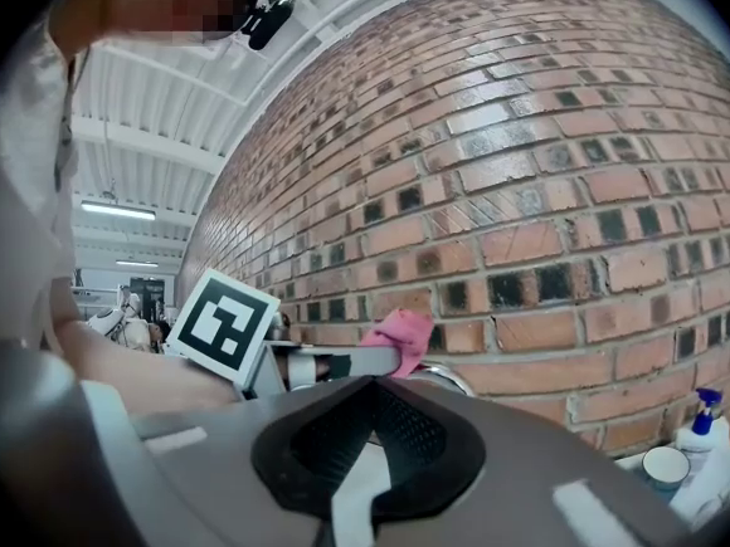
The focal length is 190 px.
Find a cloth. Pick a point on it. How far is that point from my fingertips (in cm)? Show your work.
Where the fingertips would meet: pixel (361, 375), depth: about 10.7 cm
Cloth: pixel (405, 330), depth: about 18.2 cm
Forward = object depth - fingertip depth = 18.2 - 10.7 = 7.5 cm
Right of the fingertips: about 3.9 cm
Down from the fingertips: about -1.0 cm
Total distance = sqrt(forward^2 + right^2 + down^2) = sqrt(7.5^2 + 3.9^2 + (-1.0)^2) = 8.5 cm
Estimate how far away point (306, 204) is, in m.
0.473
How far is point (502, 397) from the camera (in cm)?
21.4
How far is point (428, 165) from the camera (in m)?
0.291
